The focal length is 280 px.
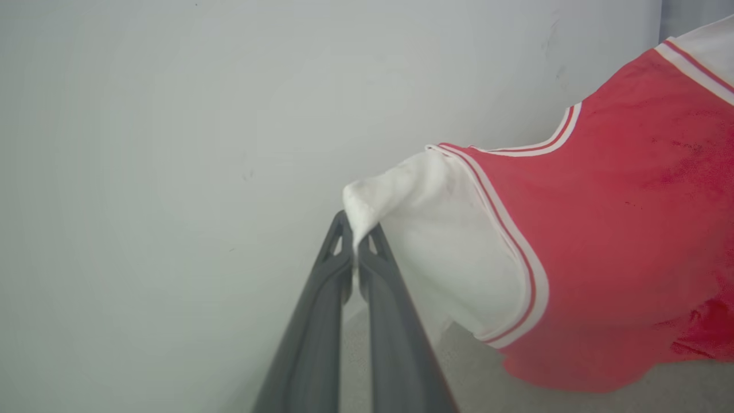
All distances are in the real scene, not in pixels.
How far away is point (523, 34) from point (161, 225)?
2.385 feet

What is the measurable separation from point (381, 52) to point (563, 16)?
1.343ft

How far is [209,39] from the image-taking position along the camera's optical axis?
36.7cm

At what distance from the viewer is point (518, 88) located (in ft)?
1.87

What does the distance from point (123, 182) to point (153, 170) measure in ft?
0.15

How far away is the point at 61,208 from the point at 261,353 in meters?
0.45

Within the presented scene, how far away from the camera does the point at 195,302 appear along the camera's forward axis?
1.673ft

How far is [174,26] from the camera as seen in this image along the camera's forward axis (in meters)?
0.35

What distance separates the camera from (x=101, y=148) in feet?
1.22

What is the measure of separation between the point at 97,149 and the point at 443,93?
21.52 inches

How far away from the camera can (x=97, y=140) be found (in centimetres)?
36.5

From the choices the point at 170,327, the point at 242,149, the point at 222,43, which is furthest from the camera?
the point at 170,327

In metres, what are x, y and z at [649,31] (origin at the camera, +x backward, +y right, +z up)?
(-0.647, 0.716, 0.420)

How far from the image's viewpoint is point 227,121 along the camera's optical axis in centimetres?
41.3

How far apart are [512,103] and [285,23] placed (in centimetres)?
46.7

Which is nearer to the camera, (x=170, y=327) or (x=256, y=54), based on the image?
(x=256, y=54)

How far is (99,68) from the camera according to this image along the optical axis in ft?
1.11

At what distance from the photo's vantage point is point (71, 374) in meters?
0.48

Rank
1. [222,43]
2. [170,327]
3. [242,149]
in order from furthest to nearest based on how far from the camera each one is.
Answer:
[170,327] → [242,149] → [222,43]

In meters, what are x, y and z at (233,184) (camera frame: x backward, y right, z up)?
(-0.451, -0.211, 0.024)

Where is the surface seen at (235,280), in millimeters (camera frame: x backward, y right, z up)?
(-521, -239, -151)

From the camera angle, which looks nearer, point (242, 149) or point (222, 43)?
point (222, 43)

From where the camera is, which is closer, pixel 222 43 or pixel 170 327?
pixel 222 43
